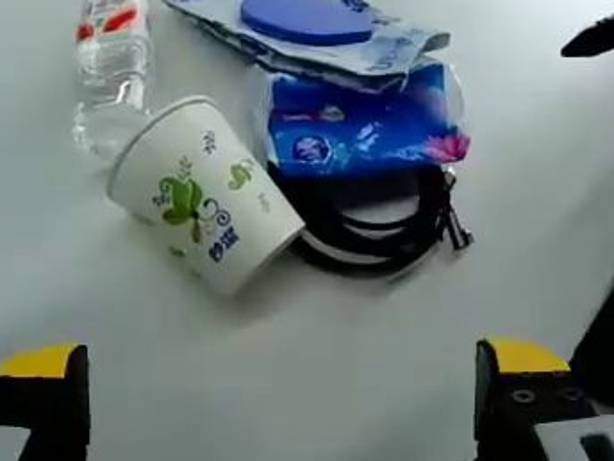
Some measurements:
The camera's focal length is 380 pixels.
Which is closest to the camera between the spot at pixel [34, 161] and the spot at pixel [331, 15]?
the spot at pixel [34, 161]
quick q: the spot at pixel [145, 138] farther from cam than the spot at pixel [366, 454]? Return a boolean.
false
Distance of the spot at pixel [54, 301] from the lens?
18.0 cm
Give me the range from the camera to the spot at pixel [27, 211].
19.3 cm
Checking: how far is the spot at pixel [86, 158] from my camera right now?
21.2 cm
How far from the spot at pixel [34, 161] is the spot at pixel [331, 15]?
24.4 cm
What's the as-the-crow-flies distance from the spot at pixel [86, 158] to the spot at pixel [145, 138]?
8.9 cm
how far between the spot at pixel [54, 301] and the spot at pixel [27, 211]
6.3 cm
